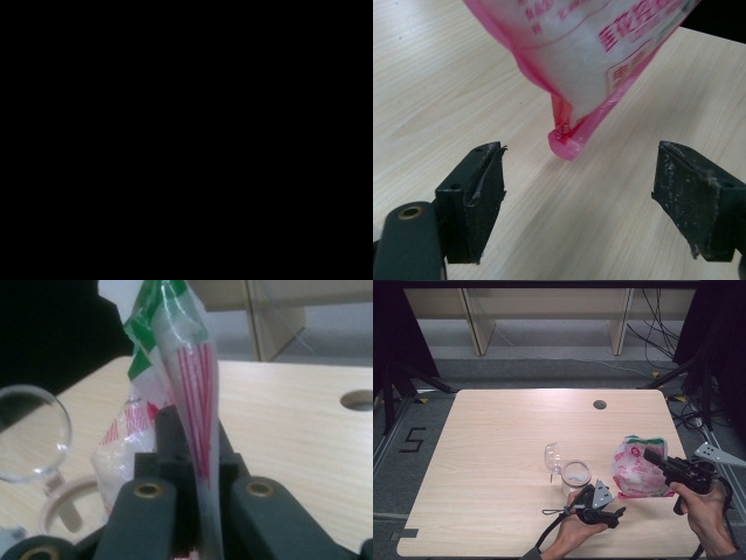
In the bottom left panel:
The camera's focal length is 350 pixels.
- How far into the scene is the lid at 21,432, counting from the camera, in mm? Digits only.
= 277
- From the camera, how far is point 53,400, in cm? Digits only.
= 28.2
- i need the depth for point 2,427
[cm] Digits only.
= 26.6
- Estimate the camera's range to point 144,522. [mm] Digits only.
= 62
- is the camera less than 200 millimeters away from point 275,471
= nope
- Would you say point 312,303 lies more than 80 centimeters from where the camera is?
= yep
